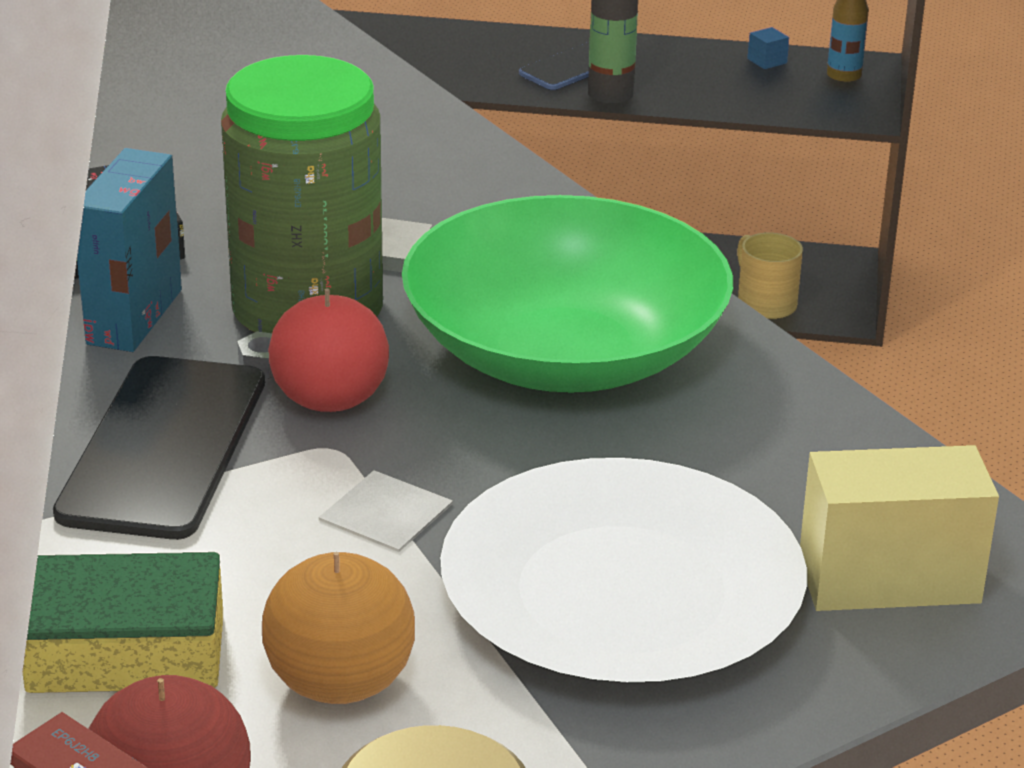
[INFO] the box near (128, 249) distance from lens (inches): 51
[INFO] the block near (897, 527) depth value (inches): 44
[INFO] camera range to the spot at (977, 532) (inches): 44
[INFO] the plate near (623, 569) observed depth (inches): 45
[INFO] the box near (128, 249) to the spot at (155, 156) dist (inches): 3
[INFO] camera depth of the spot at (586, 606) (inches): 44
[INFO] the spot at (978, 660) camera depth (inches): 43
